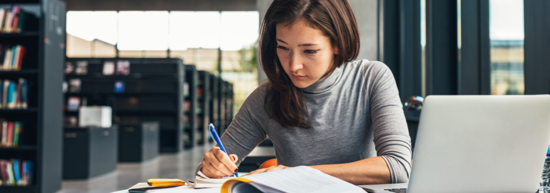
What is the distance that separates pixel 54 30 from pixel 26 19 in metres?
0.26

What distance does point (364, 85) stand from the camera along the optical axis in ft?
3.91

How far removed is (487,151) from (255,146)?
2.51 ft

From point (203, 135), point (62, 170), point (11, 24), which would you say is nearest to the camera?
point (11, 24)

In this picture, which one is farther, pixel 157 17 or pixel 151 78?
pixel 157 17

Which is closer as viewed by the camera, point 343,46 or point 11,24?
point 343,46

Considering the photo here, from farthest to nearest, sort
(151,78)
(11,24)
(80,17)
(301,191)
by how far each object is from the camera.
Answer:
(80,17)
(151,78)
(11,24)
(301,191)

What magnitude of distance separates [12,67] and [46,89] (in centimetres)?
40

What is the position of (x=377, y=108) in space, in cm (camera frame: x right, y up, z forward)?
(29, -3, 109)

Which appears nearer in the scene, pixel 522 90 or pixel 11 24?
pixel 522 90

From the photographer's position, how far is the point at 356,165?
91 cm

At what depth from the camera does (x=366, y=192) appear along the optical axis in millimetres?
736

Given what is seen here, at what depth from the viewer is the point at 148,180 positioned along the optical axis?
0.92 metres

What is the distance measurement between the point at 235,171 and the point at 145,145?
18.6ft

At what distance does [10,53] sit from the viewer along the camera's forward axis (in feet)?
12.1

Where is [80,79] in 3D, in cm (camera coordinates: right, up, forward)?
(-374, 32, 753)

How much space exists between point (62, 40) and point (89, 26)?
30.9 ft

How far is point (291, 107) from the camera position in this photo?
1.18m

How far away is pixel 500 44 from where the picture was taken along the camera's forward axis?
218 centimetres

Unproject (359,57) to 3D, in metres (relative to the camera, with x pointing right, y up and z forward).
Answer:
(0.73, 0.34, 3.39)

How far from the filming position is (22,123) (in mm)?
3727

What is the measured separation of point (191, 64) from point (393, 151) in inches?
303

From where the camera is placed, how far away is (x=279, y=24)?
1091 millimetres
